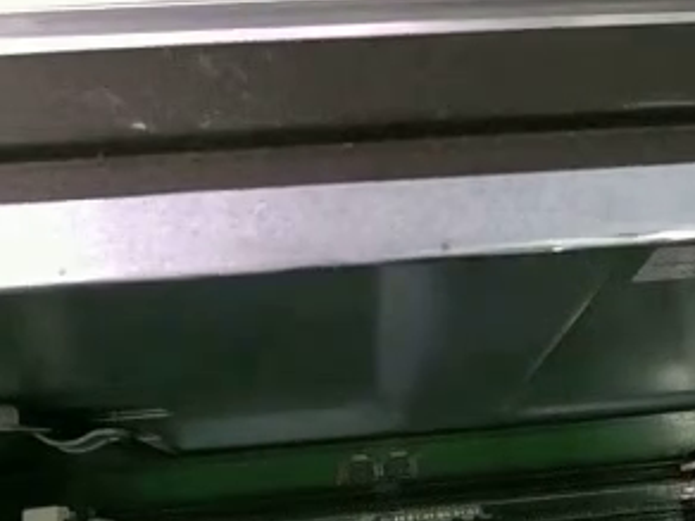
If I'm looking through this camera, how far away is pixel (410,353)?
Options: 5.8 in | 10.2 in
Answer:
5.8 in
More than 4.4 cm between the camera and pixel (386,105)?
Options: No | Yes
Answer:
Yes
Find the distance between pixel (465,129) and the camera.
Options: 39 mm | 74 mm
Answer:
74 mm
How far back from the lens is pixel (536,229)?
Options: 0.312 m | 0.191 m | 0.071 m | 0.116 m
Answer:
0.071 m
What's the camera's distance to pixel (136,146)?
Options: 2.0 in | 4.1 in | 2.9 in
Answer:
2.9 in
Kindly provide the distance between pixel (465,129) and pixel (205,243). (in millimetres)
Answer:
22 mm.
